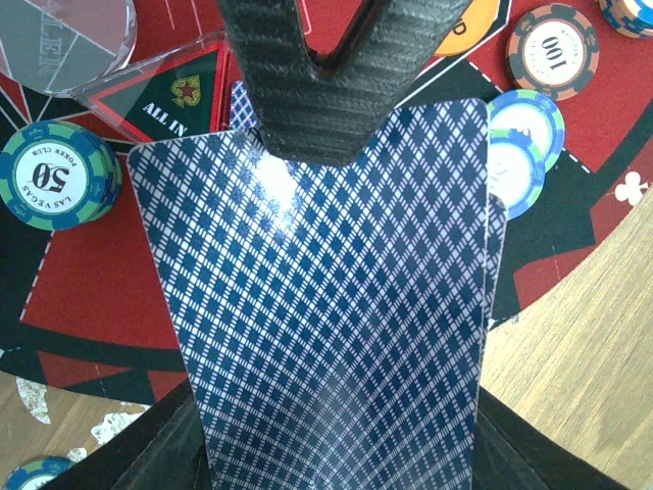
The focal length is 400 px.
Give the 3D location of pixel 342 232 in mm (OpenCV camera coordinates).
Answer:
(3, -3, 69)

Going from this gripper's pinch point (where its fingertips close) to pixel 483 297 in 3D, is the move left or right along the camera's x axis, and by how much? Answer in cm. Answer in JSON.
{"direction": "right", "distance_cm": 2.5}

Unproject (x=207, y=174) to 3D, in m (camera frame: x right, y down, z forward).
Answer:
(-0.019, -0.012, 0.064)

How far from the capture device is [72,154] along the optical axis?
5.89 inches

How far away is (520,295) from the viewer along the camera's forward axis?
0.181 metres

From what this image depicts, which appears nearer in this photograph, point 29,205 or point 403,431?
point 403,431

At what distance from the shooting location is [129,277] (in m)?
0.171

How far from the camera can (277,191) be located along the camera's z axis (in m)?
0.067

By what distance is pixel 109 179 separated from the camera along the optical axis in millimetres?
156

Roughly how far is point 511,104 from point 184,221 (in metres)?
0.155

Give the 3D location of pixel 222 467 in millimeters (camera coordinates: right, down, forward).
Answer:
(-20, 44, 79)

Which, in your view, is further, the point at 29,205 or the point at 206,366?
the point at 29,205

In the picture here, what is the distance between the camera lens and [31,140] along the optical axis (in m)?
0.148

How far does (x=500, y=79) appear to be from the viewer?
0.174 metres

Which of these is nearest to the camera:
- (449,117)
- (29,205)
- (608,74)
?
(449,117)

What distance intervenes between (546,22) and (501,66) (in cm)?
2.4

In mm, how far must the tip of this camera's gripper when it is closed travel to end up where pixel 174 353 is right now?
103

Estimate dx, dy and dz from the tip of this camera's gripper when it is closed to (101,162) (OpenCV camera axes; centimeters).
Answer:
(-8.5, -6.7, 5.5)

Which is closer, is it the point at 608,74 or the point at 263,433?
the point at 263,433

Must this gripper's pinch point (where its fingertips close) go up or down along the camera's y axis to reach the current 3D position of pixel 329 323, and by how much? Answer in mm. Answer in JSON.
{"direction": "up", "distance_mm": 21}

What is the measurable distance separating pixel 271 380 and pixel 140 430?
2.3 centimetres

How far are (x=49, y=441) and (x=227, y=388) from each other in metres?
0.157

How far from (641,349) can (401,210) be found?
0.193m

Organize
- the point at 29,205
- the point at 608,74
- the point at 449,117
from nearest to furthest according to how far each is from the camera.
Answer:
the point at 449,117
the point at 29,205
the point at 608,74

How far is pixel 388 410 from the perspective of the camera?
0.077 meters

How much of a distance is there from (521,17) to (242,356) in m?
0.180

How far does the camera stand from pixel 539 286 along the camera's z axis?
0.595 feet
